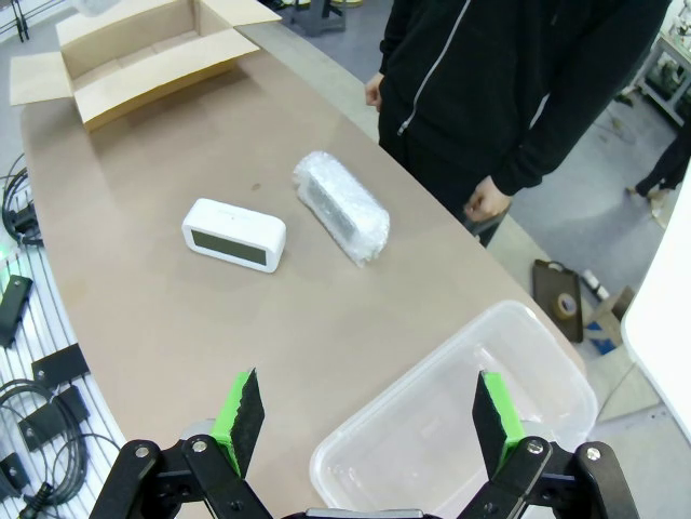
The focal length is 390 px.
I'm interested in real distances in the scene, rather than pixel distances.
Distance between the spot at pixel (406,343) and the spot at pixel (274,394) please
189 millimetres
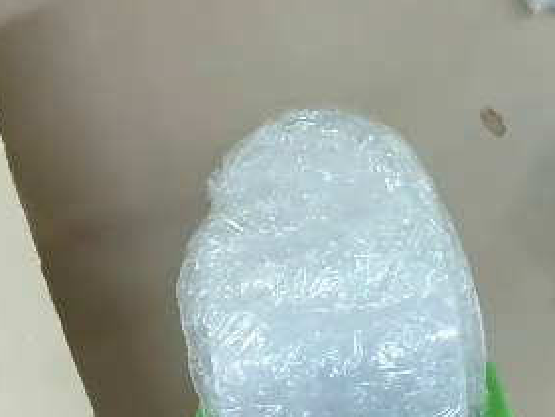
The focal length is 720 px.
Distance between the spot at pixel (368,192) and the spot at pixel (243,263) please
25 millimetres
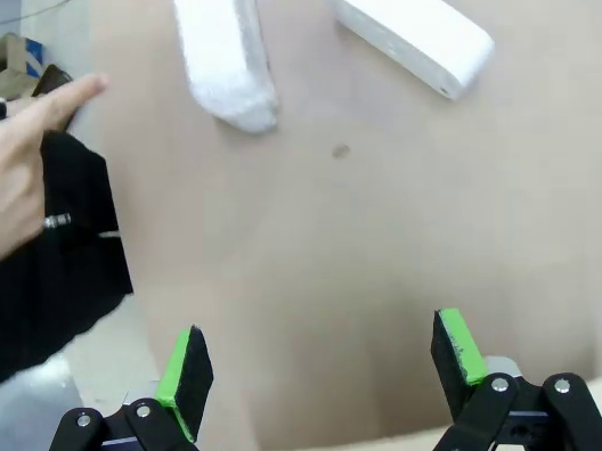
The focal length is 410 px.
Distance between the spot at pixel (228,308) and the spot at pixel (253,215) please
93 millimetres
